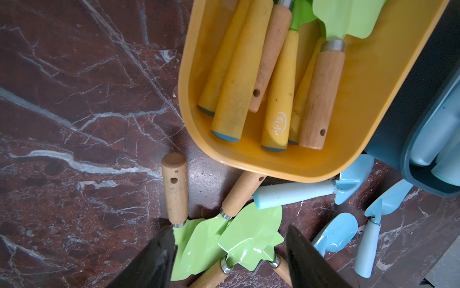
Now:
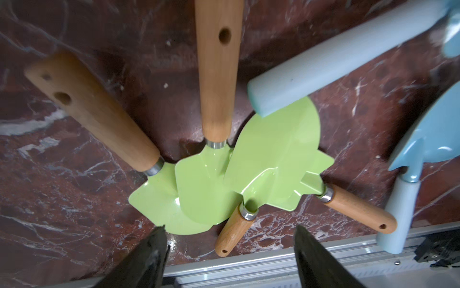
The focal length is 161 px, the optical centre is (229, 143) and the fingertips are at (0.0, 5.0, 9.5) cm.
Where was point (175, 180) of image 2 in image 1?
[190, 234]
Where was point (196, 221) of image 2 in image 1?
[182, 268]
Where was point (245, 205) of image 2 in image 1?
[226, 261]
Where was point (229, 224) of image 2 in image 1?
[207, 275]
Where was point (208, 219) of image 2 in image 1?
[191, 268]
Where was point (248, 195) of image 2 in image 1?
[230, 254]
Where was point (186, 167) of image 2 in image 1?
[201, 226]
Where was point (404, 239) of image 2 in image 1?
out of view
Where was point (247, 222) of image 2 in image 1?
[225, 275]
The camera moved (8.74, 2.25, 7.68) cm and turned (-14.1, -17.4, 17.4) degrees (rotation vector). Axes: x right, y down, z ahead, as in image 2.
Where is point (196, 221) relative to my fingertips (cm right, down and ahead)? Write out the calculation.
Same point in image 1: (182, 268)
Lens distortion: small
Corrected for the turn = (182, 268) rotated by (14.1, 17.4, -17.4) degrees = (263, 213)
Shift in x = 263 - 196 = 67 px
Pixels from centre = 263 - 229 = 34 px
Depth = (focal length × move right - pixels from centre × move ahead) / shift = (161 × 8.74 - 34 × 7.68) / 67 = (1407.14 - 261.12) / 67 = 1146.02 / 67 = 17.1 cm
Right of the camera ≈ -3.5 cm
Down from the camera ≈ 7.8 cm
From the fingertips = (right, down, depth) - fingertips = (-3.5, 7.8, 17.1) - (0.0, 5.0, 9.5) = (-3.5, 2.8, 7.6) cm
Is that point where the fingertips would close? no
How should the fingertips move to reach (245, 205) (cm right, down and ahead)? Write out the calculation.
Same point in image 1: (226, 261)
Lens distortion: small
Corrected for the turn = (226, 261) rotated by (14.1, 17.4, -17.4) degrees = (301, 203)
Shift in x = 301 - 245 = 56 px
Pixels from centre = 301 - 229 = 72 px
Depth = (focal length × move right - pixels from centre × move ahead) / shift = (161 × 8.74 - 72 × 7.68) / 56 = (1407.14 - 552.96) / 56 = 854.18 / 56 = 15.3 cm
Right of the camera ≈ 1.6 cm
Down from the camera ≈ 5.5 cm
From the fingertips = (right, down, depth) - fingertips = (1.6, 5.5, 15.3) - (0.0, 5.0, 9.5) = (1.6, 0.5, 5.8) cm
Is that point where the fingertips would close? no
